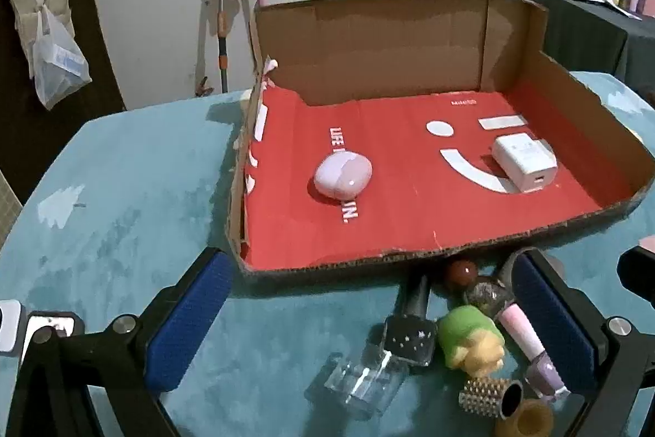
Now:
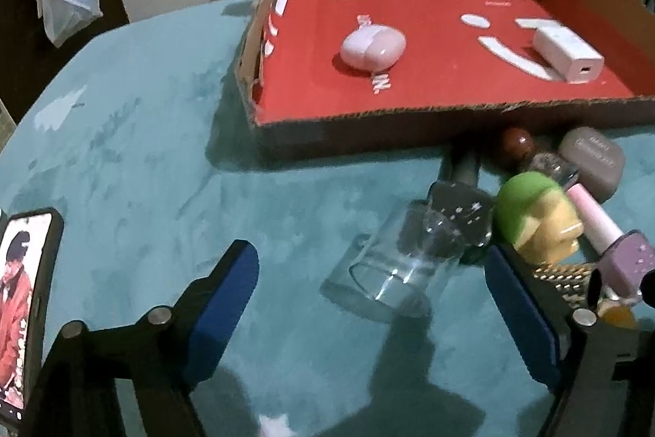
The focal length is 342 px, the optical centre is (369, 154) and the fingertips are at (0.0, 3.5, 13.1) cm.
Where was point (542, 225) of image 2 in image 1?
[471, 353]
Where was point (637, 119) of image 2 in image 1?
[584, 223]
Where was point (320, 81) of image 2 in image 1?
[296, 216]
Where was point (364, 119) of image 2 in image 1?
[332, 269]
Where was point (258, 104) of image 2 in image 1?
[245, 260]
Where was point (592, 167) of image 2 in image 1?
[528, 288]
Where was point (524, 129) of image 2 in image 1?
[469, 260]
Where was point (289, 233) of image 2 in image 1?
[277, 352]
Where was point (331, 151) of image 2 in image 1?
[307, 282]
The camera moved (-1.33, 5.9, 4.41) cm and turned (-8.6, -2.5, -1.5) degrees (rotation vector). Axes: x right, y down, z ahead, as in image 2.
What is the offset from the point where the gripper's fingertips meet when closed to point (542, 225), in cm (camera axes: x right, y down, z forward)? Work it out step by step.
Same point in image 1: (471, 353)
Lens distortion: too large to triangulate
Depth ≈ 13.6 cm
Right of the camera ≈ 7.7 cm
Down from the camera ≈ 3.2 cm
From the fingertips = (right, down, depth) − fingertips = (7.7, 3.2, 13.6) − (0.0, 3.5, 13.1) = (7.7, -0.3, 0.5) cm
Between the fingers? no
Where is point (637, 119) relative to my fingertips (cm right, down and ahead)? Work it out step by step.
Same point in image 1: (584, 223)
Lens distortion: too large to triangulate
Depth ≈ 21.2 cm
Right of the camera ≈ 21.6 cm
Down from the camera ≈ -2.8 cm
From the fingertips = (right, down, depth) − fingertips = (21.6, -2.8, 21.2) − (0.0, 3.5, 13.1) = (21.6, -6.3, 8.1) cm
Between the fingers? no
